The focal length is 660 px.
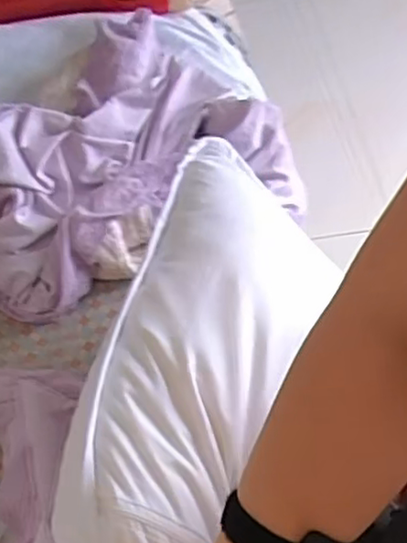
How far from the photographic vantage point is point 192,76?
2.924 ft

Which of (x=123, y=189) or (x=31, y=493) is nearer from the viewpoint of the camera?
(x=31, y=493)

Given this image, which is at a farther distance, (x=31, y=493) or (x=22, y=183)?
(x=22, y=183)

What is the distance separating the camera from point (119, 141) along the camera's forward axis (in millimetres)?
826

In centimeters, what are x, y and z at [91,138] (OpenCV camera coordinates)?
(-13.1, -15.4, 80.7)

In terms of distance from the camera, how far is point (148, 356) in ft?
1.680

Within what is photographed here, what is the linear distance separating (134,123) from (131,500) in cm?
51.6

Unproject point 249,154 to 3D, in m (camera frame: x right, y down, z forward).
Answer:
(0.056, -0.142, 0.839)

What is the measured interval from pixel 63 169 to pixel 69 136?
3.8cm

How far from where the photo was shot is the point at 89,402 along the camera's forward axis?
50.1 cm

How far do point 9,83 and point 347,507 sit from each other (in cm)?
69.4

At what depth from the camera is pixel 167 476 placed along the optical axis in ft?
1.497

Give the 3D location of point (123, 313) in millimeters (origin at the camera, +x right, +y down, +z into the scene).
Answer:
(-65, 34, 539)

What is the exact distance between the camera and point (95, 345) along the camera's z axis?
761 millimetres

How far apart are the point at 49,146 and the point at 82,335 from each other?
0.724 feet

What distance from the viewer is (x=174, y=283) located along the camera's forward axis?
547 mm

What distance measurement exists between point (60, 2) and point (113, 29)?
0.121m

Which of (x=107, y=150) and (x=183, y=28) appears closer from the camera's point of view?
(x=107, y=150)

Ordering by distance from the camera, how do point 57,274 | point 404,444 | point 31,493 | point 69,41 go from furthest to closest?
point 69,41 → point 57,274 → point 31,493 → point 404,444

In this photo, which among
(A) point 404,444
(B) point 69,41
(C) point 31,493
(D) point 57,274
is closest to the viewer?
(A) point 404,444

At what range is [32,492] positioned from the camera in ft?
1.709

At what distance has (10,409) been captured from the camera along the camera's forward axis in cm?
59.0

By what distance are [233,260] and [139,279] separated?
86 mm
